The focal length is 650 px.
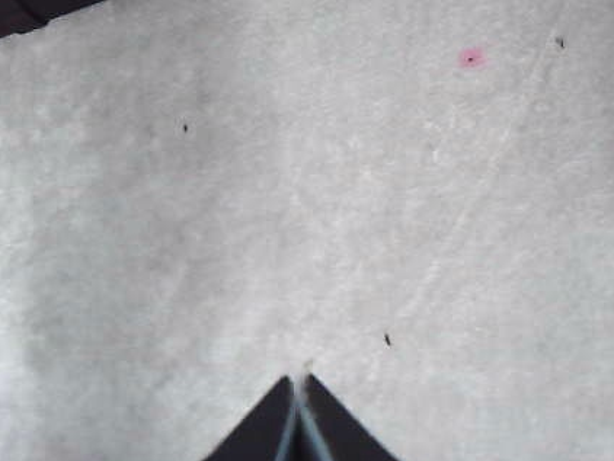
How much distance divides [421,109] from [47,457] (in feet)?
0.99

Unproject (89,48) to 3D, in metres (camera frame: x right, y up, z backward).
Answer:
(-0.134, 0.112, -0.410)

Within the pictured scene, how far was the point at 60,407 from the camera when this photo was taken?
397mm

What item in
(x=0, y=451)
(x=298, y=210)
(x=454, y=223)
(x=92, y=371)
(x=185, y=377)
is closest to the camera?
(x=454, y=223)

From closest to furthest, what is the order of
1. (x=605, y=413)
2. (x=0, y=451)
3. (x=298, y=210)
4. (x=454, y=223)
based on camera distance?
(x=605, y=413), (x=454, y=223), (x=298, y=210), (x=0, y=451)

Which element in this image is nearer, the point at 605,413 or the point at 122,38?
the point at 605,413

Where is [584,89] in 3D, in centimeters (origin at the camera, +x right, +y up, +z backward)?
(11.5, 5.8, -27.8)

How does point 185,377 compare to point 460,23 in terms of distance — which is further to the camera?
point 185,377

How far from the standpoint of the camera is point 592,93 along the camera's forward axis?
276mm

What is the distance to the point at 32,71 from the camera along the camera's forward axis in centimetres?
43.1

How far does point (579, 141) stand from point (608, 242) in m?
0.04

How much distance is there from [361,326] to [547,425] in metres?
0.09

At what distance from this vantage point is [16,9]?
408 millimetres

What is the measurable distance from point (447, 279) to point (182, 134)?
17.1cm

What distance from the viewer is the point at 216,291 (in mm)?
353

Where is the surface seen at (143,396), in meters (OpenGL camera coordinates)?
(-0.093, -0.095, -0.369)

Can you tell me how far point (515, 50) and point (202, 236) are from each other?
0.597ft

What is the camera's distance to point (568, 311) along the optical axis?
273mm

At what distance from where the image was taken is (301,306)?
32.9 centimetres

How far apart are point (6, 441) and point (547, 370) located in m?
0.34

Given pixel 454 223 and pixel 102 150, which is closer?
pixel 454 223

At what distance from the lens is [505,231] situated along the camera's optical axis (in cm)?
28.7

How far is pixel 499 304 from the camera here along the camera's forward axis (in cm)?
28.6
